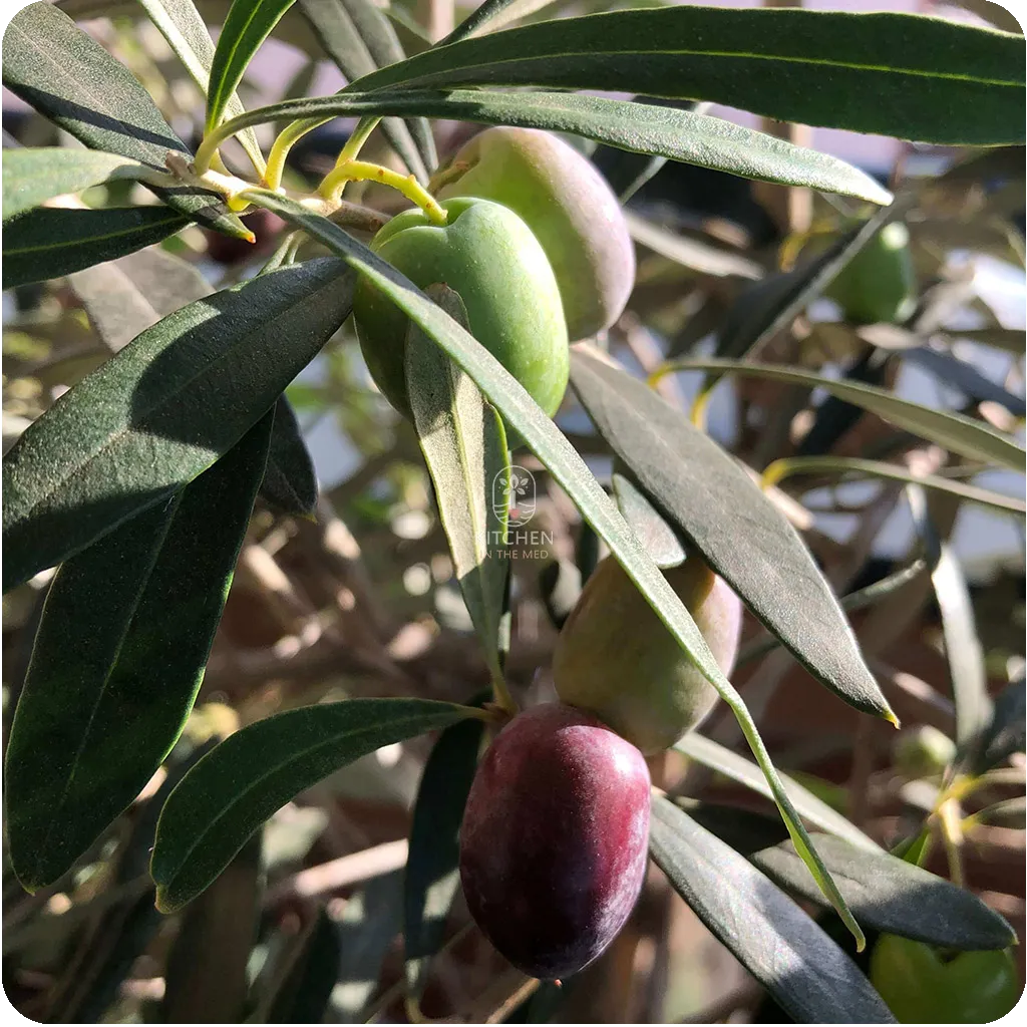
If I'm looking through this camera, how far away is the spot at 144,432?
10.8 centimetres
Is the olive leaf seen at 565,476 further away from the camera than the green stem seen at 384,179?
No
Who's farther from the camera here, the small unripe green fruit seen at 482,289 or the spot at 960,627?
The spot at 960,627
